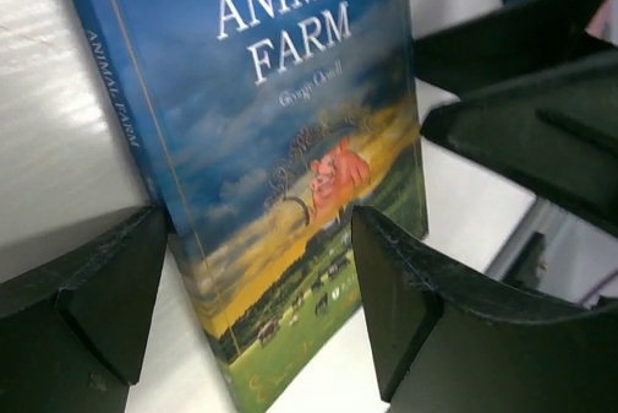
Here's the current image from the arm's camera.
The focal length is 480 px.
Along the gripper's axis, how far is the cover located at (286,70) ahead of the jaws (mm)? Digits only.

48

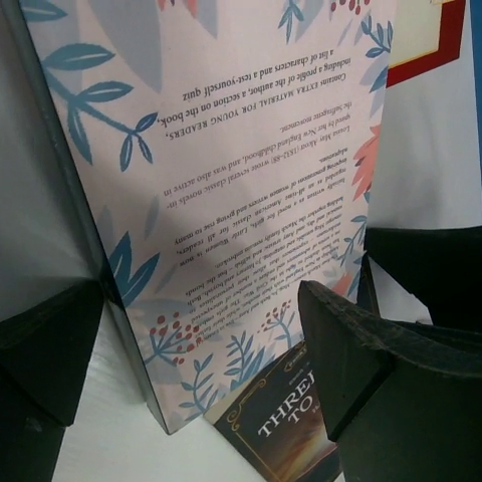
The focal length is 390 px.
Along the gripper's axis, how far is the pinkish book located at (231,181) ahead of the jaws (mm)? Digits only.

18

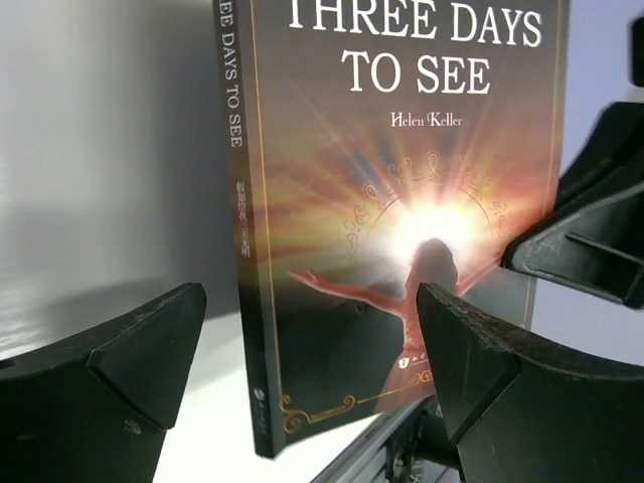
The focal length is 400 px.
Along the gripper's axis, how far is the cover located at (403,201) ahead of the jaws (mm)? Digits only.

26

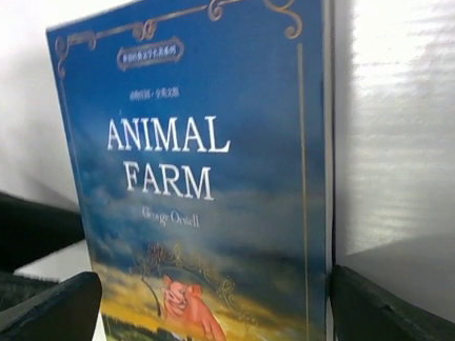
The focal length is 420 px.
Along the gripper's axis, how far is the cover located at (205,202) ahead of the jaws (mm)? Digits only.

27

